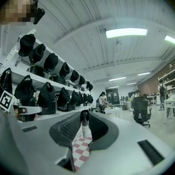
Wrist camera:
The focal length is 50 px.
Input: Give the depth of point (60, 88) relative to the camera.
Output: Its depth is about 65.9 centimetres.
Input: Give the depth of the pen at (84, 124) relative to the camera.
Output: Its depth is about 10.1 centimetres.
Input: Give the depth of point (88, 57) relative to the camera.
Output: Its depth is about 194.1 centimetres.
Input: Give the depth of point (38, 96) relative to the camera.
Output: Its depth is about 34.9 centimetres.
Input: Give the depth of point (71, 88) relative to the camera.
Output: Its depth is about 85.8 centimetres.
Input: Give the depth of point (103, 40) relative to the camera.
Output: Its depth is about 124.5 centimetres.
